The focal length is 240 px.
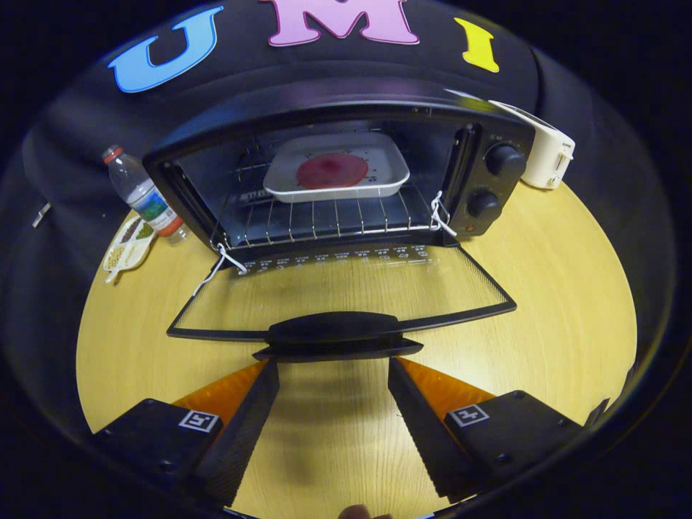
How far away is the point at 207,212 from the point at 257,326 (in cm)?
14.6

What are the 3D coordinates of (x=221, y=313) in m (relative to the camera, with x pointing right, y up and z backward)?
(-0.144, -0.072, -0.241)

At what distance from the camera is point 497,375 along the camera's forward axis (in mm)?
176

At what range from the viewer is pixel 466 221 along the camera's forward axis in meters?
0.227

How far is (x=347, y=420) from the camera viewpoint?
6.77 inches

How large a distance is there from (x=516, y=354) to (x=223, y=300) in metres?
0.345

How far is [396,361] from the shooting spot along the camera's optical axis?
0.138 meters

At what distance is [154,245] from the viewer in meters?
0.346

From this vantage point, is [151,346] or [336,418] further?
[151,346]

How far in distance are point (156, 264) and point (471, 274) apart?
19.05 inches

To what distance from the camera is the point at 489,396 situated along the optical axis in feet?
0.257

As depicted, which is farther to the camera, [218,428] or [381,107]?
[381,107]

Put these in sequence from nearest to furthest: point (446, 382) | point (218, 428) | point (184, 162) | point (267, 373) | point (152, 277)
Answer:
point (218, 428) < point (446, 382) < point (267, 373) < point (184, 162) < point (152, 277)

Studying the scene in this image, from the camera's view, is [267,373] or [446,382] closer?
[446,382]

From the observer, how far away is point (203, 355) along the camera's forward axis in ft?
0.733

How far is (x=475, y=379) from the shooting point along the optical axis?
18.0 cm

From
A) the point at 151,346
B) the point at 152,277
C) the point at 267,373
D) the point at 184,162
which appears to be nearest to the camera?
the point at 267,373

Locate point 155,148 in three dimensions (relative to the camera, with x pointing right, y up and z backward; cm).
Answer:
(-15.0, 10.6, -12.0)

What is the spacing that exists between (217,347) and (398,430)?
22.3 centimetres

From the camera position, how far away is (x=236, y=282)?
269 millimetres

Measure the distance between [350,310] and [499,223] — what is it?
0.256 metres

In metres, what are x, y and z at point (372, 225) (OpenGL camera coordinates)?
(0.025, 0.038, -0.223)

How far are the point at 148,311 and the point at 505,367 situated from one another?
486mm
